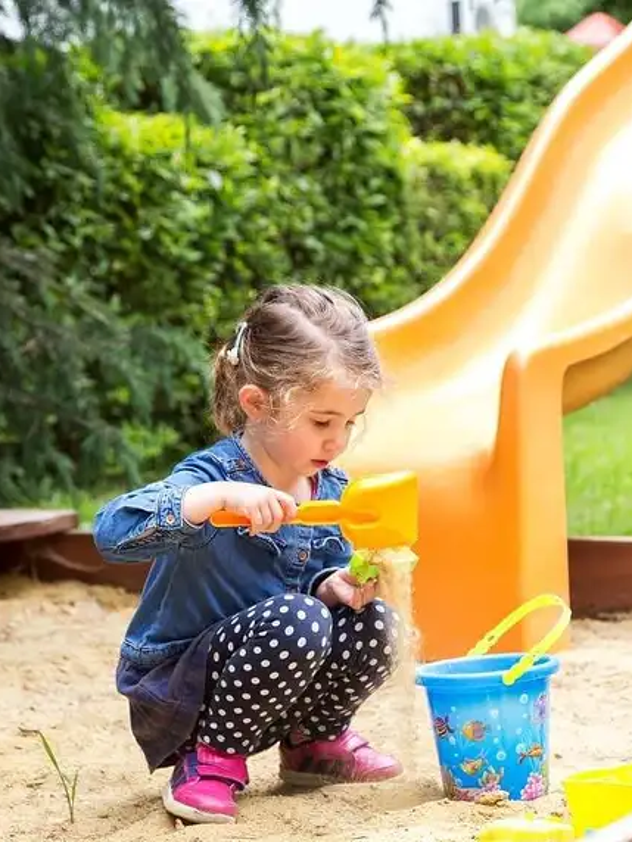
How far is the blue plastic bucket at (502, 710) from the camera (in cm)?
235.9
